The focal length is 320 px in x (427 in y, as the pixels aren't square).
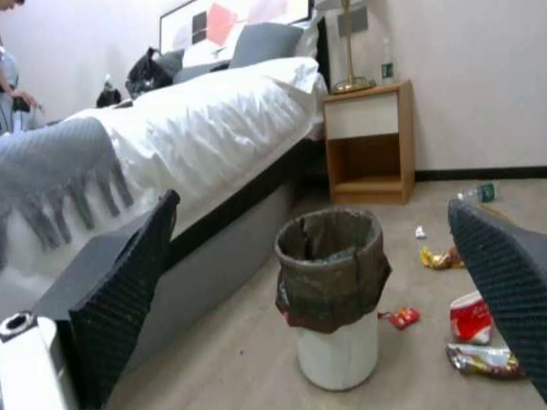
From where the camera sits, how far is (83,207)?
28.46 inches

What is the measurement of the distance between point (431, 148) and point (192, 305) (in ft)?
4.558

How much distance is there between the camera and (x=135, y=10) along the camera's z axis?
2697mm

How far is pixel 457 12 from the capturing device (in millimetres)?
1501

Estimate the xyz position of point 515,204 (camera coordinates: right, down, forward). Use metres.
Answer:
(1.033, -0.003, 1.305)

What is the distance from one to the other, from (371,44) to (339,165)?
0.524 metres

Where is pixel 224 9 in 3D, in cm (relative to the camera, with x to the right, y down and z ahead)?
(-32.0, -95.9, 213.6)

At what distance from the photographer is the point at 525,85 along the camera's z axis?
1.420 metres

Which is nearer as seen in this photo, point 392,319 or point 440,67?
point 392,319

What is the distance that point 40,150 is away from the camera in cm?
68.5

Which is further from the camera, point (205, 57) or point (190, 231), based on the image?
point (205, 57)

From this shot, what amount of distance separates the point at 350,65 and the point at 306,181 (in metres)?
0.650

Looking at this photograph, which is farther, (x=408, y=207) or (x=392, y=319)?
(x=408, y=207)

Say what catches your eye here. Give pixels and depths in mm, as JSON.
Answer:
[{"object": "trash can", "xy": [334, 295], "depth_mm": 637}]

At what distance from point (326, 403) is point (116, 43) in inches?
118.70

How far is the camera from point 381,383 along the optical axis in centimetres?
71.5

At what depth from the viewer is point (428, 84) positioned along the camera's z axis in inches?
64.56

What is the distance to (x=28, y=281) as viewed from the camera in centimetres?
63.6
